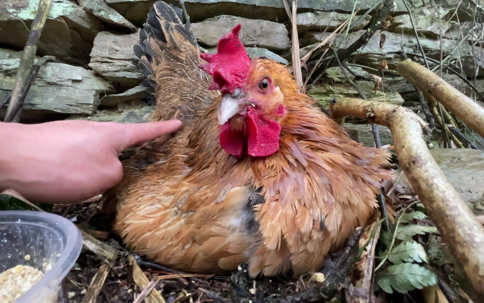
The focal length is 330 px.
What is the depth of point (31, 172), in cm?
24.6
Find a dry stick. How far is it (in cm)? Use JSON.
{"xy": [375, 137], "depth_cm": 35.7}
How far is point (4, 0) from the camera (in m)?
0.44
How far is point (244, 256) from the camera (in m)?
0.24
